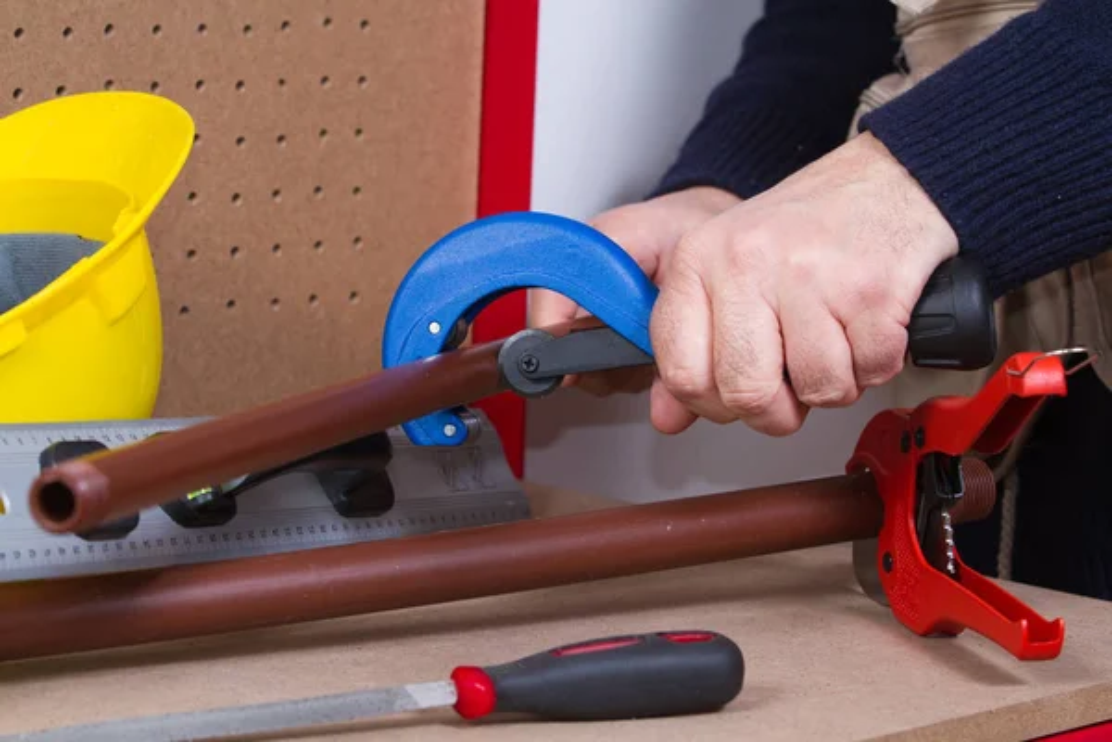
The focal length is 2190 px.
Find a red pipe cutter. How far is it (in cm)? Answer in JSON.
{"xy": [929, 499], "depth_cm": 81.6}
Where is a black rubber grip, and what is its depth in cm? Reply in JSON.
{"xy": [623, 678], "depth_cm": 69.1}
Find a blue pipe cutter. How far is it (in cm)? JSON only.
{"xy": [610, 301], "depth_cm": 80.6}
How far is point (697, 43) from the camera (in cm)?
118.1
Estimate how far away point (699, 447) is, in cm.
121.6
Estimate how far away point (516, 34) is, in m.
1.100
